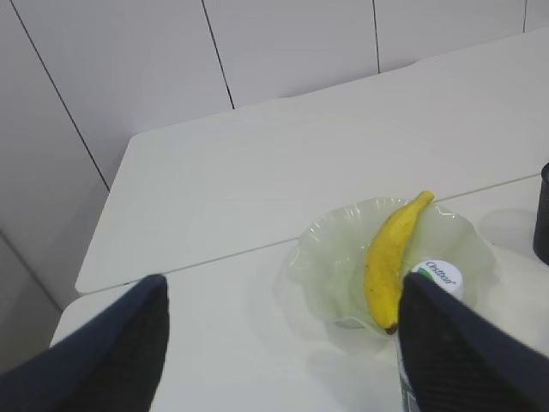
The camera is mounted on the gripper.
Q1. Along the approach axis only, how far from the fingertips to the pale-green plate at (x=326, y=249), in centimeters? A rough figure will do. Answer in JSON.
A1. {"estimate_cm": 38}

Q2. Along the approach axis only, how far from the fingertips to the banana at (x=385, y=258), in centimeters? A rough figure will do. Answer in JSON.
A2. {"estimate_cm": 32}

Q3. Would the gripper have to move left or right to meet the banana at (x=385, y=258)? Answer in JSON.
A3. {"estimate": "right"}

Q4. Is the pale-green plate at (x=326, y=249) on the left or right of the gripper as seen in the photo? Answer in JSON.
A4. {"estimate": "right"}

